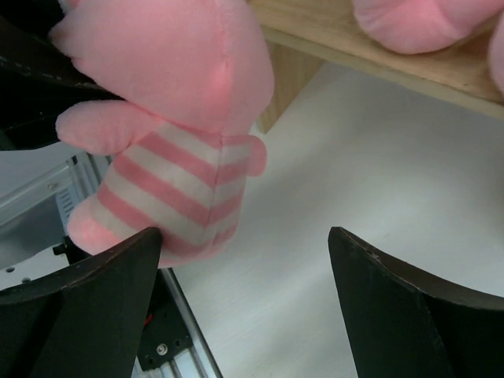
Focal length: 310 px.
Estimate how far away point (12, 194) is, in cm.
55.7
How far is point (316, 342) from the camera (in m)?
0.37
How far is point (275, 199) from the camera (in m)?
0.47
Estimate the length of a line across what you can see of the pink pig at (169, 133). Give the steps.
Physical span ≈ 9.5 cm
Edges: (58, 133), (248, 133)
Span in the image = 248 − 58 = 190 px
